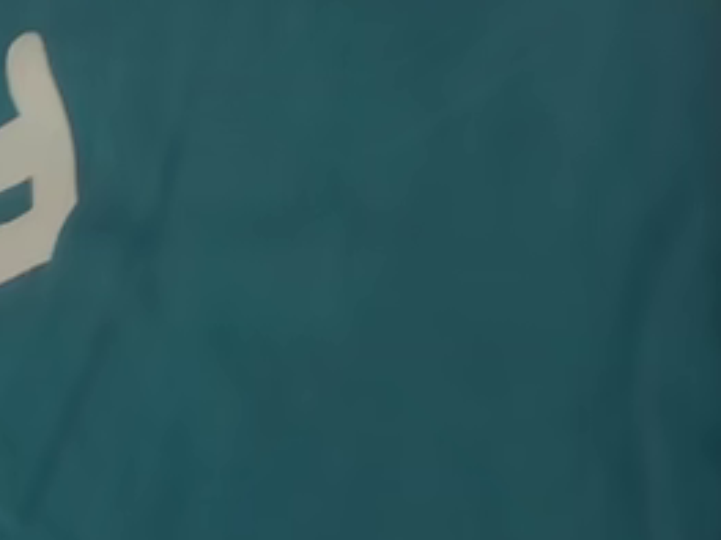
What's the front-to-back distance from the shirt at 291,475 to the surface at 4,456, relative to the camera? Measure in centimetres.
4.8 centimetres
Any idea how far the surface at 94,439 is from the shirt at 291,475? Measure in centimetres.
5.0 centimetres
For this image, determine the depth of the surface at 94,439. Measure in centimetres.
30.4 centimetres
Quick one: depth of the surface at 371,152? Measure in centimetres.
27.4 centimetres
Please report the distance between the lens and the surface at 453,198. Measure in centimetres.
26.1 centimetres
i need the depth for the surface at 500,409
Measure in centimetres.
24.7 centimetres
What's the length of the vector from the surface at 500,409 to the surface at 365,259? Measure in centimetres.
3.8 centimetres
How far is the surface at 23,138 away from the surface at 453,198? Measure in centimetres.
11.3 centimetres
